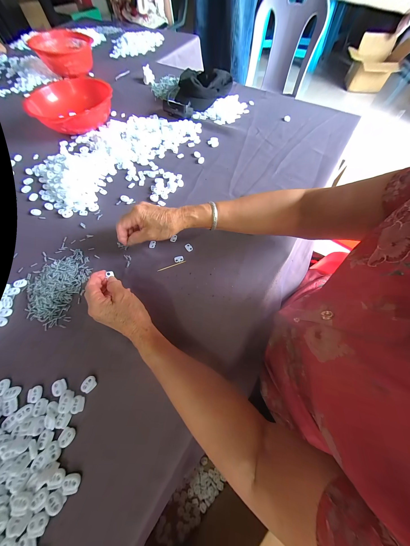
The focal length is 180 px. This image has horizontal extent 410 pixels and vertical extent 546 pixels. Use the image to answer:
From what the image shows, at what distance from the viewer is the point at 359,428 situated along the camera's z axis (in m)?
0.14

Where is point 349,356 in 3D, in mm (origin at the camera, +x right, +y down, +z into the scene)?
(135, 79, 164)

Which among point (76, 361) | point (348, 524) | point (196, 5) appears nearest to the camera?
point (348, 524)

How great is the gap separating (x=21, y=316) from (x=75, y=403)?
7.58 inches

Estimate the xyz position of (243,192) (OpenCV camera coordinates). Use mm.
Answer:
(99, -208, 454)

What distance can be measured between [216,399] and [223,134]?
67.9 cm

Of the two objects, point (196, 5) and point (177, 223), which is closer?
point (177, 223)

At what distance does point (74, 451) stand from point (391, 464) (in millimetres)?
355

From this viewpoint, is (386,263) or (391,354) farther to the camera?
(386,263)

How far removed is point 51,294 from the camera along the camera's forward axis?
320 mm

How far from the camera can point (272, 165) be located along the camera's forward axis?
0.49m

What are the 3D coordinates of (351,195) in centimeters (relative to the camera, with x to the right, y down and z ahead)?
(21.3, -11.2, 25.4)

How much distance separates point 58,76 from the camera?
2.525 feet

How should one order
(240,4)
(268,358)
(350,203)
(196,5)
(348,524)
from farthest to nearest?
(196,5) > (240,4) > (268,358) > (350,203) > (348,524)

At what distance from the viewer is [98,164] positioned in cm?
48.3

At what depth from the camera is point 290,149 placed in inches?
20.66

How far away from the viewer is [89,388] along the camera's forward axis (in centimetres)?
27.2

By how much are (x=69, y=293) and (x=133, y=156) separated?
416 mm

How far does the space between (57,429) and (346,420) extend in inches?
14.29

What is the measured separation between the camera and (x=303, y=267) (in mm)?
431

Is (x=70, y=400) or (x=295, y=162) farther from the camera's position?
(x=295, y=162)

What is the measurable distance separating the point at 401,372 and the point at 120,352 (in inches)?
13.71

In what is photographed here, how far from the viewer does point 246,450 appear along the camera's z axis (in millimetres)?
196
